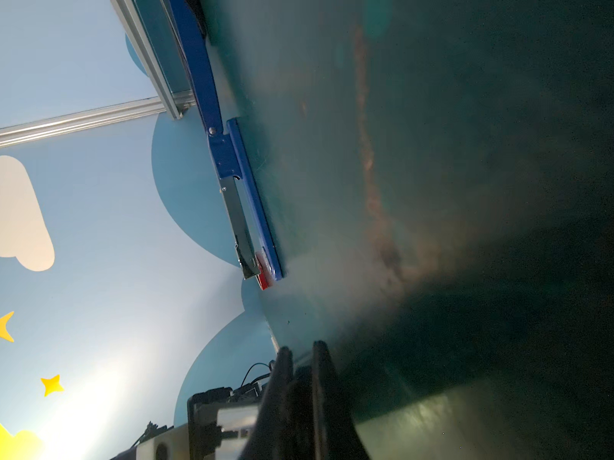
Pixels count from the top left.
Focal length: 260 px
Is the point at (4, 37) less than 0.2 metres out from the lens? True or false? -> false
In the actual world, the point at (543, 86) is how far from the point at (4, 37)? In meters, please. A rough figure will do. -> Just about 0.77 metres.
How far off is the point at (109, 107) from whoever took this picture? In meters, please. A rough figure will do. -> The depth is 0.71 metres.
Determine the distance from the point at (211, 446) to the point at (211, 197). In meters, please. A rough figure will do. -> About 0.66 metres.
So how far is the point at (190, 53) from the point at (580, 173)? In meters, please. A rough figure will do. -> The distance is about 0.26 metres.
